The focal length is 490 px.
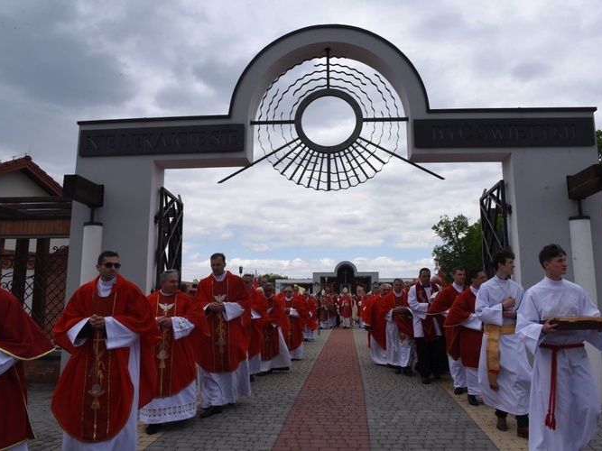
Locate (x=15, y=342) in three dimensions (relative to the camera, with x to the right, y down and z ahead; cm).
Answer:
(-215, 88, 375)

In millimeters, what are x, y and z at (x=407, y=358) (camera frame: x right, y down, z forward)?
(2257, 2818, 10275)

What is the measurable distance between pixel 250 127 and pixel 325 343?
10.9 meters

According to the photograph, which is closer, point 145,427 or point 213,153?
point 145,427

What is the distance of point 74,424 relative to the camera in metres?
4.51

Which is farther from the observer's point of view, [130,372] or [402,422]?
[402,422]

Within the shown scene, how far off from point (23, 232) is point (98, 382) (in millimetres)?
5712

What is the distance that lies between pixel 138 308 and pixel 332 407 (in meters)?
3.37

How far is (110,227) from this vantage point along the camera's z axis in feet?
26.9

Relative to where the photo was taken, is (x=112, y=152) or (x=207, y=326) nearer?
(x=207, y=326)

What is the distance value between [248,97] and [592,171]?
18.0ft

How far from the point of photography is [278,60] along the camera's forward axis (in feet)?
27.9

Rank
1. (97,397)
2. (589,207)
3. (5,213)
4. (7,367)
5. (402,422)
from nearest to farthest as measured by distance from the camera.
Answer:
1. (7,367)
2. (97,397)
3. (402,422)
4. (589,207)
5. (5,213)

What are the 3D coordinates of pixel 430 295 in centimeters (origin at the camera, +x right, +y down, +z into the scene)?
(262, 141, 976)

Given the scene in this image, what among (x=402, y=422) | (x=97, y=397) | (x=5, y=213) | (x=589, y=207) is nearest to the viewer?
(x=97, y=397)

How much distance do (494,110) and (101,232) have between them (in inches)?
269

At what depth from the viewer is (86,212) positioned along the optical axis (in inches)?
327

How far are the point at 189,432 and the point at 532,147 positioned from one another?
21.9 ft

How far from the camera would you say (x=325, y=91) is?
8553mm

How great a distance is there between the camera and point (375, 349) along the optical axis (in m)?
11.9

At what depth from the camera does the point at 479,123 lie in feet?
26.6

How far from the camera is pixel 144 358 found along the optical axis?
201 inches

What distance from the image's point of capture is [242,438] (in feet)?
18.2
